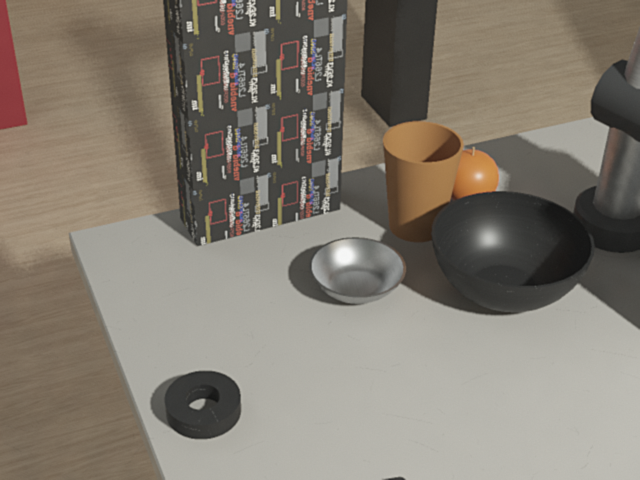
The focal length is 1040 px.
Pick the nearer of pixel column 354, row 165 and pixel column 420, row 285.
Pixel column 420, row 285.
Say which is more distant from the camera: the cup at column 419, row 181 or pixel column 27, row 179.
Pixel column 27, row 179.
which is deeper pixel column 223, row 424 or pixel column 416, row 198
Pixel column 416, row 198.
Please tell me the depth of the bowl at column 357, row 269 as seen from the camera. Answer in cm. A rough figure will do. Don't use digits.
One hundred fourteen centimetres.
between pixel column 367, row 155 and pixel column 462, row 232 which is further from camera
Pixel column 367, row 155.
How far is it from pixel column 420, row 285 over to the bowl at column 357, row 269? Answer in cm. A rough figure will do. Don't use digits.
Seven centimetres.
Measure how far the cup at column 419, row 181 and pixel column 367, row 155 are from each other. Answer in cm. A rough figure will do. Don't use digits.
One hundred eighty-five centimetres.
